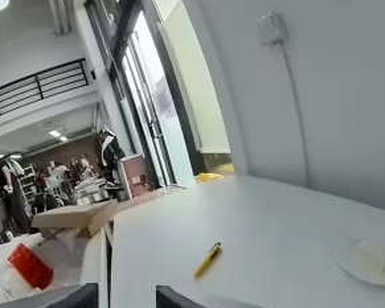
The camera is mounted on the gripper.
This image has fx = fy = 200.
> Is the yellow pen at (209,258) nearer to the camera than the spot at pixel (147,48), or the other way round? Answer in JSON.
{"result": "yellow pen at (209,258)"}
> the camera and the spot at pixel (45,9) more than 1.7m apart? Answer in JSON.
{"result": true}
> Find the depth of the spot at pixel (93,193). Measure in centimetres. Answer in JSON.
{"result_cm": 355.2}
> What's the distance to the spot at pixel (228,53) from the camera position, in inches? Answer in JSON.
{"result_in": 33.7}
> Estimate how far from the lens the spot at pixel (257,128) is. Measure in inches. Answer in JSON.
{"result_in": 33.7}
